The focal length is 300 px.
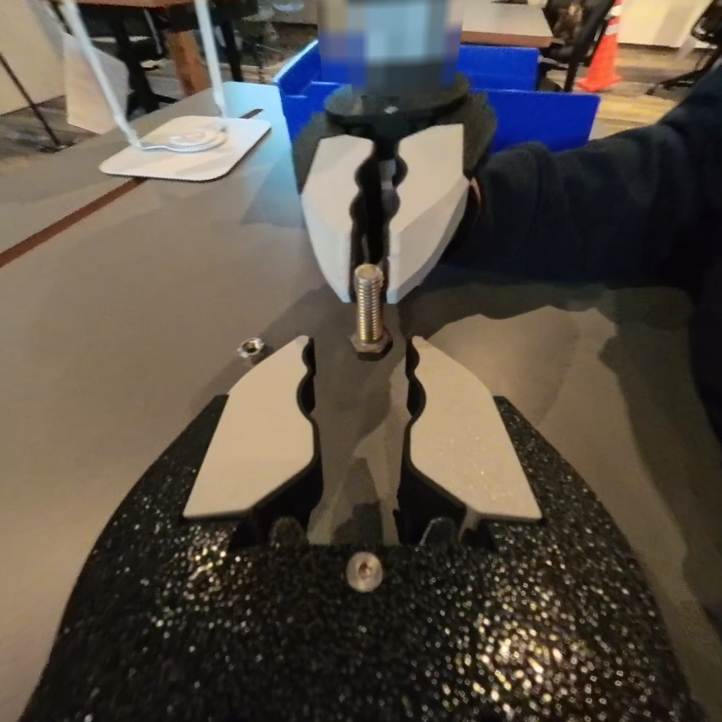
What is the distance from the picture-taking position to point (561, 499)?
0.213ft

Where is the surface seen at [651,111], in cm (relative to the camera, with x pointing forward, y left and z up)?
(284.9, -273.3, 234.7)

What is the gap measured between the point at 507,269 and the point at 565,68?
2.38 meters

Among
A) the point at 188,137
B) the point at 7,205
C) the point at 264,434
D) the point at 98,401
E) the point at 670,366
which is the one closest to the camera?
the point at 264,434

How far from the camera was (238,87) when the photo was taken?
645 mm

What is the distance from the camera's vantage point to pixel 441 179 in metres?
0.12

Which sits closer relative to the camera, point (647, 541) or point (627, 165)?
point (647, 541)

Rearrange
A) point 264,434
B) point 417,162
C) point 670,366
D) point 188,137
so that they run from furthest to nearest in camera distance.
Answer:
point 188,137, point 670,366, point 417,162, point 264,434

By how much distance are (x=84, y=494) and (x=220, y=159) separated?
426 millimetres

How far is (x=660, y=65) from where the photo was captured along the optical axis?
11.933 feet

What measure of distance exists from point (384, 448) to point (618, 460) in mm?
135

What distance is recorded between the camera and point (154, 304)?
245mm

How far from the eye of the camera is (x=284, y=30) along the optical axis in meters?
4.58

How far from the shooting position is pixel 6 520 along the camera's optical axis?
151 millimetres

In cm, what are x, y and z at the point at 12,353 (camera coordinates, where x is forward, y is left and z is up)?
(21.3, 24.5, 0.5)

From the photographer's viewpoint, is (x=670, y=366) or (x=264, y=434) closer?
(x=264, y=434)

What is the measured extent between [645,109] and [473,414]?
4.53 metres

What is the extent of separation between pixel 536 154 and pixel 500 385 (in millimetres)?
168

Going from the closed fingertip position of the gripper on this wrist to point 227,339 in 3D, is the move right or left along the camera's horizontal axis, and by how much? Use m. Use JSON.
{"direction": "left", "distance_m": 0.099}

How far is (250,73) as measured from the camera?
343.7 centimetres

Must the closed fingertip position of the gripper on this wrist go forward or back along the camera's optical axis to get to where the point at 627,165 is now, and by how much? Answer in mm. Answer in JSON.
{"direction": "forward", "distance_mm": 74}

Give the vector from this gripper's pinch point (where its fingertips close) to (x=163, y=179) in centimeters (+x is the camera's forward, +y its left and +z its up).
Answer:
(23.5, 24.8, 21.8)

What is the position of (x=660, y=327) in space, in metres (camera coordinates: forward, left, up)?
(0.237, -0.234, 0.026)

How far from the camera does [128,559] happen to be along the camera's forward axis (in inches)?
2.15

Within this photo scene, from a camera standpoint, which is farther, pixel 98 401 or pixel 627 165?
pixel 627 165

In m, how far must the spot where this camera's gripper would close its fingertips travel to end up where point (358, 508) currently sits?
0.09

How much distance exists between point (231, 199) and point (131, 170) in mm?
154
